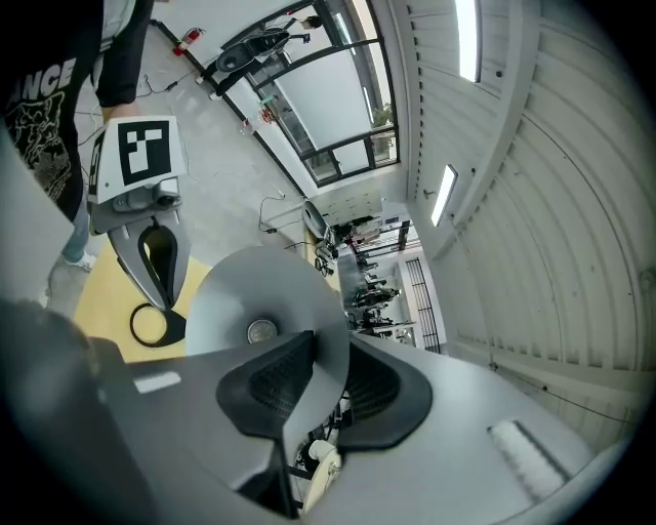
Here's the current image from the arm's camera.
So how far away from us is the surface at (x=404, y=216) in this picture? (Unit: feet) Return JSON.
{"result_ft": 11.1}
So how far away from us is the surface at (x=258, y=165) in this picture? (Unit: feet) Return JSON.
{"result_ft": 6.2}
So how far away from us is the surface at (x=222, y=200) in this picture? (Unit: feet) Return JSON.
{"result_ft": 4.4}
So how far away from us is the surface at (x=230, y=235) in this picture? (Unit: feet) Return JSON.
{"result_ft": 4.5}
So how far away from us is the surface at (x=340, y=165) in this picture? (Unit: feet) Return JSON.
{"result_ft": 8.5}
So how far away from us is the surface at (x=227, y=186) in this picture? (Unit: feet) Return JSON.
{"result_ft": 4.6}
